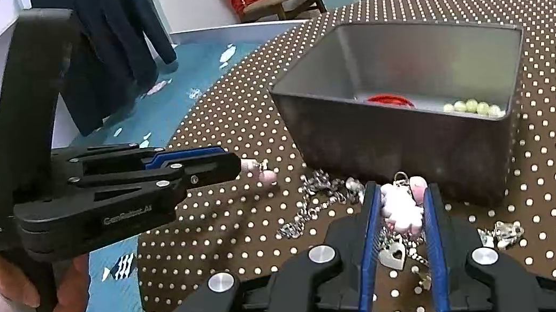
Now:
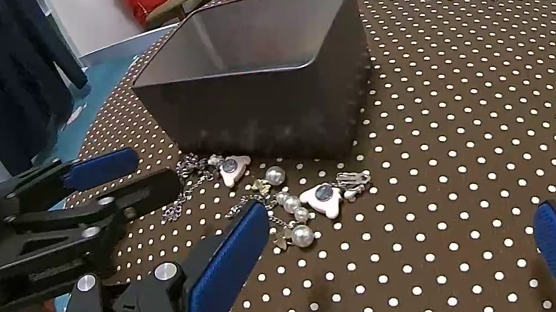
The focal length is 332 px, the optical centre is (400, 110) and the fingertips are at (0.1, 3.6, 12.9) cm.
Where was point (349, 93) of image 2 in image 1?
[512, 144]
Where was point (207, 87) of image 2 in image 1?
[363, 112]
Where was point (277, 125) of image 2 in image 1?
[428, 162]
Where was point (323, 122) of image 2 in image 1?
[492, 172]
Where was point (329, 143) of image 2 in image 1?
[487, 191]
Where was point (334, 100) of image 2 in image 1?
[504, 151]
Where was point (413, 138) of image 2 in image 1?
out of view
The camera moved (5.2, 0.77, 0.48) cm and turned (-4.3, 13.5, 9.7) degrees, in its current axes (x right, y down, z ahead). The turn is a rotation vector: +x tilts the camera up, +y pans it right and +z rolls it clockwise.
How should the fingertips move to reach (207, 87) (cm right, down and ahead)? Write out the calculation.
Same point in image 1: (363, 112)
Lens distortion: too large to triangulate
Estimated depth: about 15.9 cm
Right of the camera: about -10.5 cm
Down from the camera: about -1.3 cm
Offset = (right, down, depth) - fingertips = (-10.5, -1.3, 15.9) - (0.1, 3.6, 12.9) = (-10.6, -4.9, 3.0) cm
Between the fingers? no
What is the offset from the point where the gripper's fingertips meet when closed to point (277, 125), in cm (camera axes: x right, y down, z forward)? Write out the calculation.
Same point in image 1: (428, 162)
Lens distortion: too large to triangulate
Estimated depth: about 17.6 cm
Right of the camera: about -6.8 cm
Down from the camera: about 0.8 cm
Offset = (right, down, depth) - fingertips = (-6.8, 0.8, 17.6) - (0.1, 3.6, 12.9) = (-6.9, -2.8, 4.7) cm
Between the fingers? no
